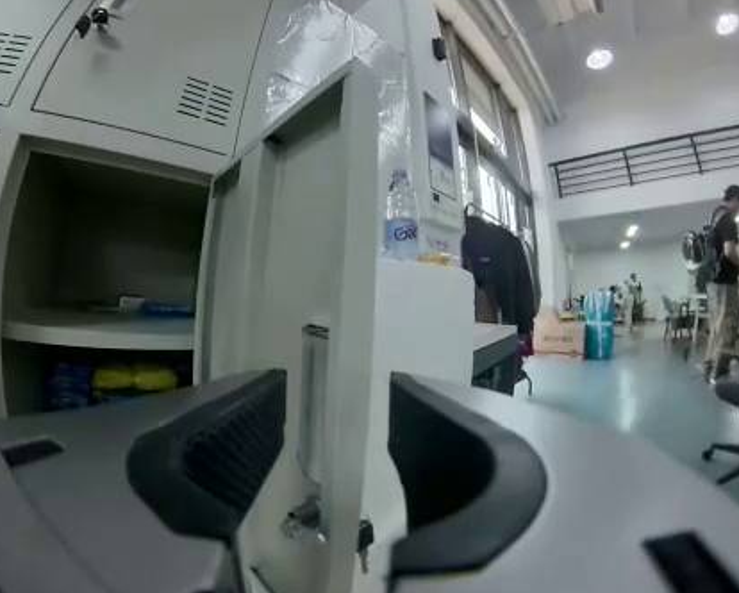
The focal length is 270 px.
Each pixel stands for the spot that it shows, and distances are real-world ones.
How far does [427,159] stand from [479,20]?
333.7 cm

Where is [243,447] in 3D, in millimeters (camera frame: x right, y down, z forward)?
(-36, 47, 73)

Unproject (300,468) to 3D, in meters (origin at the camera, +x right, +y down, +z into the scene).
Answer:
(-0.040, 0.112, 0.160)

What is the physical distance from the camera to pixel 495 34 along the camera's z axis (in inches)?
106.72

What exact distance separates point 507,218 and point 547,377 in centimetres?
195.4

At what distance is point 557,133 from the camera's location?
4290 millimetres

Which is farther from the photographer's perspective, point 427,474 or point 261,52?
point 261,52

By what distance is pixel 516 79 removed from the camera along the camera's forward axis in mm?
3459

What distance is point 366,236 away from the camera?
0.126m

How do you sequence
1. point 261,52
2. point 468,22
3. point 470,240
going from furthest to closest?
point 468,22
point 470,240
point 261,52

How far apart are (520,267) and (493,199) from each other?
1622 millimetres

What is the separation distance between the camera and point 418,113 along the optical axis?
1.324 meters

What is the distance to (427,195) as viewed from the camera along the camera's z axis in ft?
4.479

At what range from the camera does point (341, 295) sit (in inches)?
4.89

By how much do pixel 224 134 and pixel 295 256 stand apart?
252 millimetres

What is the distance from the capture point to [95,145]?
172 mm

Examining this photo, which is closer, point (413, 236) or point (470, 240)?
point (413, 236)

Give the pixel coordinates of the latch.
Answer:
[306,517]
